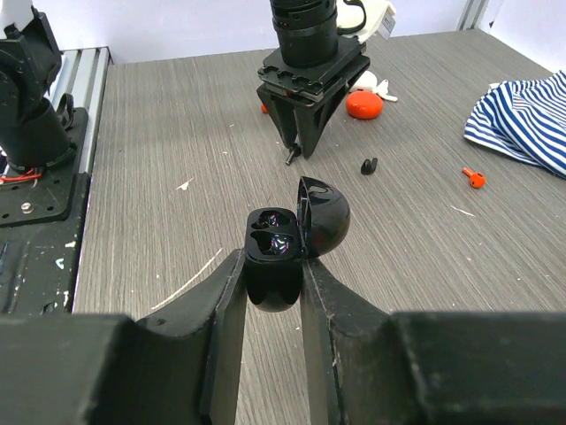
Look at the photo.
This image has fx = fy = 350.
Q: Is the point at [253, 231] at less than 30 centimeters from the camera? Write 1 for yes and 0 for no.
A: 1
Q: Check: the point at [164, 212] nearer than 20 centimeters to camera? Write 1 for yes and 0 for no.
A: 0
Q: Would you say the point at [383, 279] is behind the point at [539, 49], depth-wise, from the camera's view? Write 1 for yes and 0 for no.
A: 0
